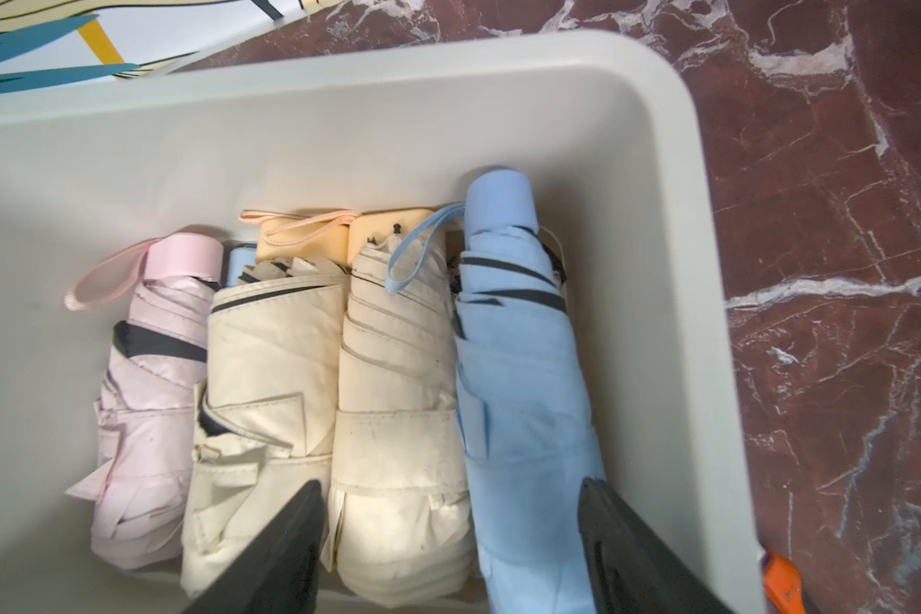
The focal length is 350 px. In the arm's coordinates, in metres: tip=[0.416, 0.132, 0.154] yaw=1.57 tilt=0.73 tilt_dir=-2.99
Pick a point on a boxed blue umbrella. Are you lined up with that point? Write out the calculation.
Boxed blue umbrella: pixel (526, 379)
Where the gripper would land if lowered vertically: (467, 473)
Gap right in the image ≈ 0.021 m
Gap up in the image ≈ 0.030 m
Image right, in the arm's axes = (cos(yaw), sin(yaw)) = (cos(1.57), sin(1.57)) = (0.001, 1.000)
Image up, in the arm's axes = (-sin(yaw), cos(yaw)) = (-1.000, 0.001)
Move = gap right * image right + gap up * image up = 0.021 * (0.001, 1.000) + 0.030 * (-1.000, 0.001) = (-0.030, 0.021) m
New position = tip + move = (0.416, 0.132) + (-0.030, 0.021) = (0.386, 0.153) m
Length of the move = sqrt((-0.030)^2 + 0.021^2) = 0.037 m
Lined up (within 0.02 m)? 0.037 >= 0.02, so no
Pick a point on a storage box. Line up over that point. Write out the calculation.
Storage box: pixel (667, 258)
Where the gripper would land if lowered vertically: (467, 473)
Gap right in the image ≈ 0.056 m
Gap up in the image ≈ 0.057 m
Image right, in the arm's axes = (cos(yaw), sin(yaw)) = (cos(1.57), sin(1.57)) = (0.001, 1.000)
Image up, in the arm's axes = (-sin(yaw), cos(yaw)) = (-1.000, 0.001)
Move = gap right * image right + gap up * image up = 0.056 * (0.001, 1.000) + 0.057 * (-1.000, 0.001) = (-0.057, 0.056) m
New position = tip + move = (0.416, 0.132) + (-0.057, 0.056) = (0.359, 0.188) m
Length of the move = sqrt((-0.057)^2 + 0.056^2) = 0.080 m
Lined up before the move (within 0.02 m)? 0.080 >= 0.02, so no
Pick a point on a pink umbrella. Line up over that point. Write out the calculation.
Pink umbrella: pixel (143, 421)
Where the gripper would land if lowered vertically: (467, 473)
Gap right in the image ≈ -0.162 m
Gap up in the image ≈ 0.013 m
Image right, in the arm's axes = (cos(yaw), sin(yaw)) = (cos(1.57), sin(1.57)) = (0.001, 1.000)
Image up, in the arm's axes = (-sin(yaw), cos(yaw)) = (-1.000, 0.001)
Move = gap right * image right + gap up * image up = -0.162 * (0.001, 1.000) + 0.013 * (-1.000, 0.001) = (-0.013, -0.162) m
New position = tip + move = (0.416, 0.132) + (-0.013, -0.162) = (0.403, -0.030) m
Length of the move = sqrt((-0.013)^2 + (-0.162)^2) = 0.163 m
Lined up before the move (within 0.02 m)? 0.163 >= 0.02, so no
